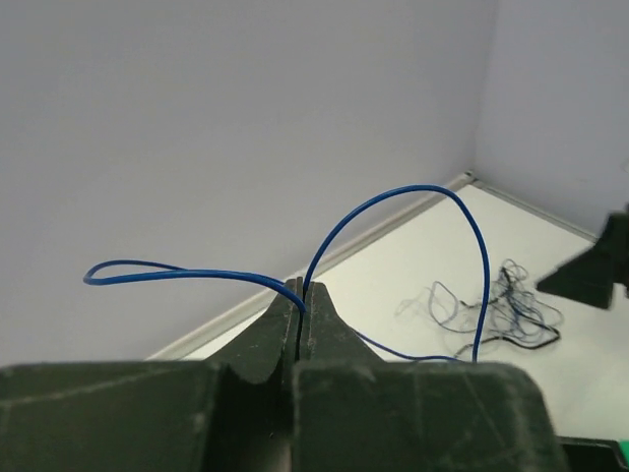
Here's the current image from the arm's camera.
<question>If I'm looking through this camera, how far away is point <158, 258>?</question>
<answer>About 63.0 centimeters.</answer>
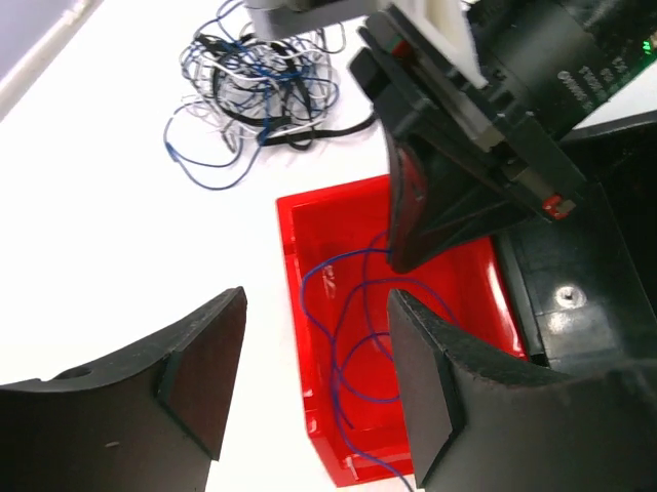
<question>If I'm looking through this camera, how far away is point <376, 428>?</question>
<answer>About 27.4 centimeters.</answer>
